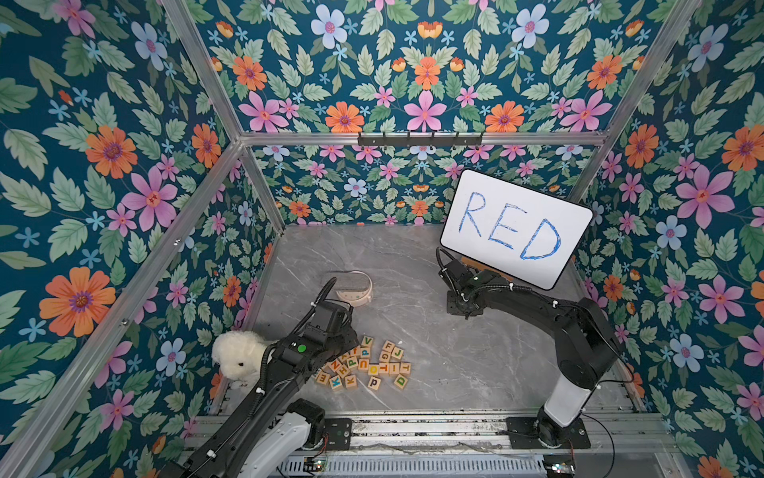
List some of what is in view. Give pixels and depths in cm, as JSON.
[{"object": "wooden block purple P", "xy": [374, 383], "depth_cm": 81.0}, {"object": "aluminium base rail", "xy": [392, 433], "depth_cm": 76.5}]
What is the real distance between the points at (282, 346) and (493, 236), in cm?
73.5
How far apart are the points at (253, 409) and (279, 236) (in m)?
0.912
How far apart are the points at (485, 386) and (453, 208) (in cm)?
57.0
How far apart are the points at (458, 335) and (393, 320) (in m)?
0.216
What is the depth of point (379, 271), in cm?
108.4
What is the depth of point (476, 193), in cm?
97.5
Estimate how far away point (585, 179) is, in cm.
105.5
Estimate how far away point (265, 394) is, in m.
0.475
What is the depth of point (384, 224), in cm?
126.4
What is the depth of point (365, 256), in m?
1.129
